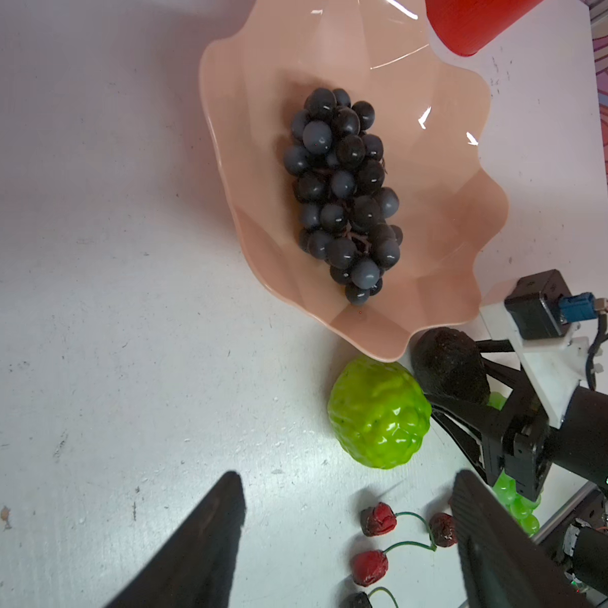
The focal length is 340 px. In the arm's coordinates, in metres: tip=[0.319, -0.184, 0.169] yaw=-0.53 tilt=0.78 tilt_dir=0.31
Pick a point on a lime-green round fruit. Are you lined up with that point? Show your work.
Lime-green round fruit: pixel (380, 410)
Spot straight below the gripper: (212, 399)
Error right in the image ≈ 0.091 m
Error up in the image ≈ -0.007 m
Image right, in the arm's axes = (cos(yaw), sin(yaw)) = (cos(-0.53), sin(-0.53)) = (0.863, -0.506)
Image up, in the arm's axes = (-sin(yaw), cos(yaw)) = (0.506, 0.863)
Move = error right * image right + error up * image up = 0.091 * (0.863, -0.506) + (-0.007) * (0.506, 0.863) = (0.075, -0.052) m
New position = tip + move = (0.319, -0.184) + (0.075, -0.052) = (0.394, -0.236) m
Length of the move = sqrt(0.075^2 + (-0.052)^2) = 0.091 m
Lined up (within 0.02 m)? 0.091 >= 0.02, so no
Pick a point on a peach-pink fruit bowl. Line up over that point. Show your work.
Peach-pink fruit bowl: pixel (353, 45)
Spot straight below the gripper: (212, 399)
Error right in the image ≈ 0.084 m
Error up in the image ≈ 0.242 m
Image right, in the arm's axes = (cos(yaw), sin(yaw)) = (cos(-0.53), sin(-0.53)) = (0.863, -0.506)
Image up, in the arm's axes = (-sin(yaw), cos(yaw)) = (0.506, 0.863)
Move = error right * image right + error up * image up = 0.084 * (0.863, -0.506) + 0.242 * (0.506, 0.863) = (0.195, 0.166) m
New position = tip + move = (0.319, -0.184) + (0.195, 0.166) = (0.514, -0.018) m
Length of the move = sqrt(0.195^2 + 0.166^2) = 0.256 m
Lined up already (within 0.02 m)? 0.256 >= 0.02, so no
